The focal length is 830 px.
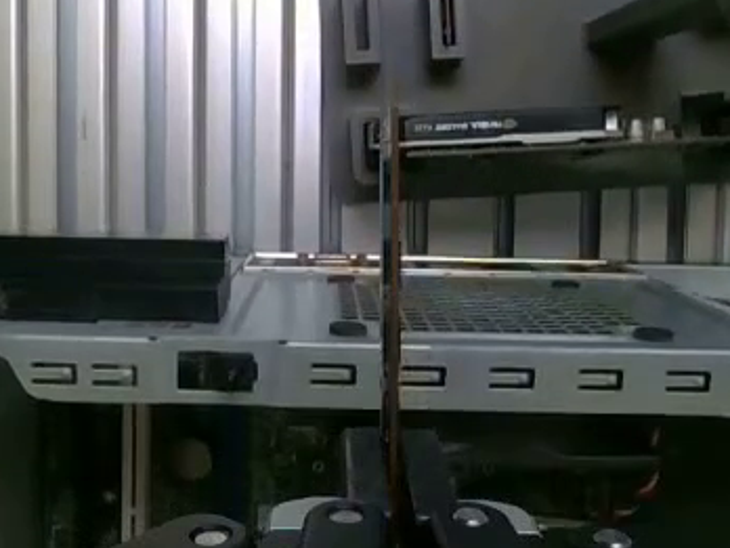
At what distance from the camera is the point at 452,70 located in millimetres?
358

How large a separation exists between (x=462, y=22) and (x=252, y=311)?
16.5 centimetres

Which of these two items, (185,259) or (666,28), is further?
(666,28)

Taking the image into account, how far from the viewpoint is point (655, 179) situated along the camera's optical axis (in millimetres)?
374

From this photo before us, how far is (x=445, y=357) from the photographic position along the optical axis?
207 mm

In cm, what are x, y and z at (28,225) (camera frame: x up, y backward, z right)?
(2.1, -36.2, -15.0)

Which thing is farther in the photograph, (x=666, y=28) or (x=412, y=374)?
(x=666, y=28)

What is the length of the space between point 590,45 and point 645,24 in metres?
0.06

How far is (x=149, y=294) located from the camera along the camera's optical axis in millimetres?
221

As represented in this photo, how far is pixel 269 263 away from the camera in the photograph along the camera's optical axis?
1.144 ft

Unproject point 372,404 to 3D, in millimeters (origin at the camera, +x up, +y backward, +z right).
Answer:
(-32, -208, 2)

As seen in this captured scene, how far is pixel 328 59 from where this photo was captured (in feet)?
1.17

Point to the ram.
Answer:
(389,299)

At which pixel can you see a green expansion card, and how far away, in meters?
(642, 124), 0.305 meters

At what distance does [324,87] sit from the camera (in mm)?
359

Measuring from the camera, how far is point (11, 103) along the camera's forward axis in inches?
13.96

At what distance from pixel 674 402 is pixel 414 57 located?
0.653 ft

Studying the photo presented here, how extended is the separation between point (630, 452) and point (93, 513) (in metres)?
0.24

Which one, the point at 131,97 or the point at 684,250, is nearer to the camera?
the point at 131,97
